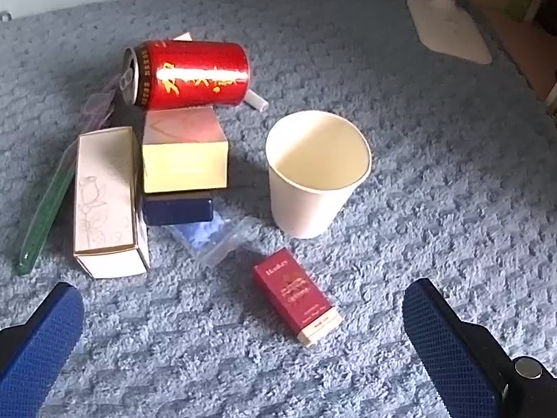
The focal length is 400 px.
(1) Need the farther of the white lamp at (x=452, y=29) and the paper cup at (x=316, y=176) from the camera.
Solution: It would be the white lamp.
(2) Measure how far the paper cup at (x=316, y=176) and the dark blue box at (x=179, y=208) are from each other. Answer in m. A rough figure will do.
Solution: ~0.12 m
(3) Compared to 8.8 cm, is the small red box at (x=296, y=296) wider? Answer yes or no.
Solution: no
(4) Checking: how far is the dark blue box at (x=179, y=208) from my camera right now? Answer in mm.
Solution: It's 301 mm away.
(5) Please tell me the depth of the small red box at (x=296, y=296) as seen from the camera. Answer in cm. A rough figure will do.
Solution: Looks like 29 cm.
